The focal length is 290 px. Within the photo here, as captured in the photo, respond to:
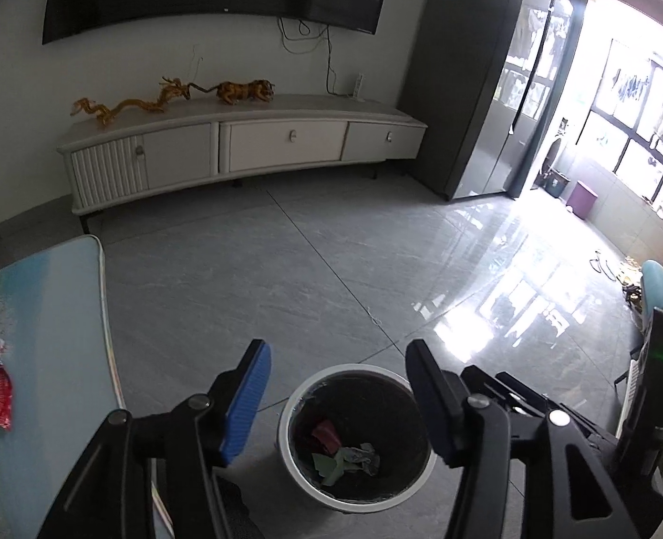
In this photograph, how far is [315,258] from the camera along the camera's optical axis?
1054mm

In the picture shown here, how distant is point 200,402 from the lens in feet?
0.26

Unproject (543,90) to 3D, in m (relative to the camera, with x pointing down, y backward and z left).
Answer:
(-1.246, -1.352, -1.466)

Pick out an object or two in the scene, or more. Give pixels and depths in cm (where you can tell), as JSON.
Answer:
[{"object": "bench", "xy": [56, 328]}, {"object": "bin", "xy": [290, 428], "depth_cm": 38.8}, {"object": "TV cabinet", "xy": [246, 147], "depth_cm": 108.6}, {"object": "red scrap", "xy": [324, 434], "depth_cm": 53.3}]

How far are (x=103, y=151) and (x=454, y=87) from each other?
1.71 metres

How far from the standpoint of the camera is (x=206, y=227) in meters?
1.06

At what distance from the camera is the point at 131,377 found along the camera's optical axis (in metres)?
0.58

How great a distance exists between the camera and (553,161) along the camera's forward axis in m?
2.37

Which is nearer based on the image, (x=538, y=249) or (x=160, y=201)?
(x=160, y=201)

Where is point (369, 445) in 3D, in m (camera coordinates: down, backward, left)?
(0.347, -0.501, -0.074)

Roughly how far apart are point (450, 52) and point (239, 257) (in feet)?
5.16

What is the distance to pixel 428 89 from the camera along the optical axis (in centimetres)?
145.5

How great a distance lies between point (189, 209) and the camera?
1130 mm

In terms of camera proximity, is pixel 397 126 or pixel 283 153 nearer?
pixel 283 153

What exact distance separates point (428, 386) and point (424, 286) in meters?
1.02

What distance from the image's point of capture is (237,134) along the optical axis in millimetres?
1023

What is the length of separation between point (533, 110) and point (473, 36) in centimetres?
76.0

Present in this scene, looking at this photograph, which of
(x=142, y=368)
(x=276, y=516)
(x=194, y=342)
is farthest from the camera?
(x=194, y=342)
